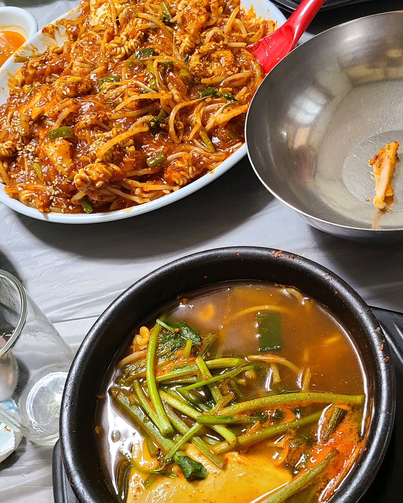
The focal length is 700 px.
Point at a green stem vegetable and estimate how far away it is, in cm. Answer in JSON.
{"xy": [290, 401], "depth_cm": 34.8}
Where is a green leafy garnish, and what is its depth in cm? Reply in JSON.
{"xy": [269, 330], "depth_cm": 38.0}
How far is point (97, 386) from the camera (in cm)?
37.5
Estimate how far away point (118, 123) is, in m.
0.52
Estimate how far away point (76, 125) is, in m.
0.51
